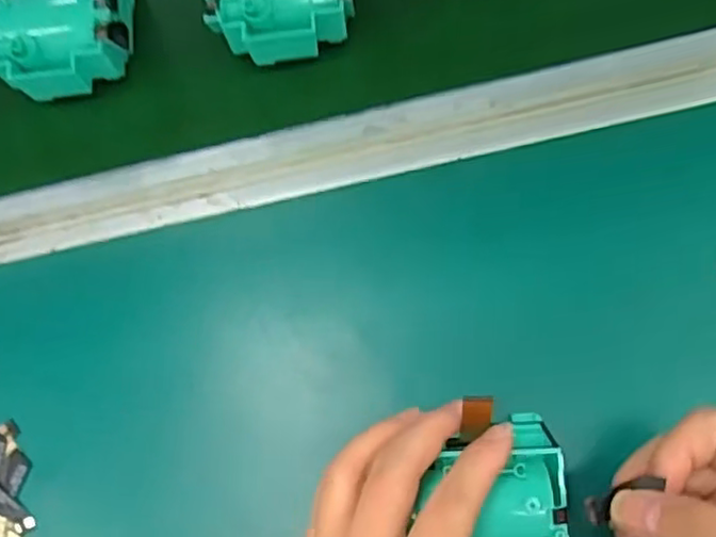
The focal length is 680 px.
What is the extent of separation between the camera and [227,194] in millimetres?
373

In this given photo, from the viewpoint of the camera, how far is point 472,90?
0.374m

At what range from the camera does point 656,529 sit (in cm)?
24.0

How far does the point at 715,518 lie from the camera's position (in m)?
0.238

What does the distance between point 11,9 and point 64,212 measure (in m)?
0.106

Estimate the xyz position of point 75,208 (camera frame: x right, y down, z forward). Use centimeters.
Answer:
(-15.4, -3.0, 37.0)

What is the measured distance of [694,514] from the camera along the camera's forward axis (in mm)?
240

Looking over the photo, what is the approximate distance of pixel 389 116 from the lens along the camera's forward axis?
0.375 metres

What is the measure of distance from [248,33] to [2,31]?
0.131m

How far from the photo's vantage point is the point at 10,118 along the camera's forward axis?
0.397m

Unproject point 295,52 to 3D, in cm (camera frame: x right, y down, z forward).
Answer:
(-3.4, -10.7, 37.1)

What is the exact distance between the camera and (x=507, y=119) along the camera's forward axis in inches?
14.49

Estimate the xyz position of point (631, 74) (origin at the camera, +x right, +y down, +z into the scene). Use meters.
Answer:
(0.134, -0.092, 0.366)

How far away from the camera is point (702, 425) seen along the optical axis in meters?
0.267
